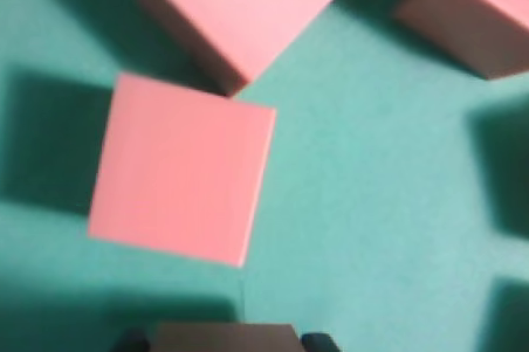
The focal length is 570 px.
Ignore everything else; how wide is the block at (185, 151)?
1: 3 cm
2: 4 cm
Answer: 1
